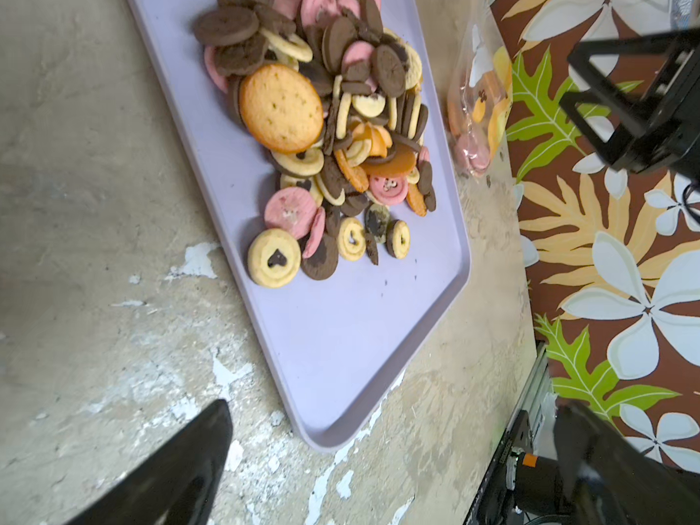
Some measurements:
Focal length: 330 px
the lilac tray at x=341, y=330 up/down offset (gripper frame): 6.9 cm down
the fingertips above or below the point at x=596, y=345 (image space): below
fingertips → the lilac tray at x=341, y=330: 13.7 cm
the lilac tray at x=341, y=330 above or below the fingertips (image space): above
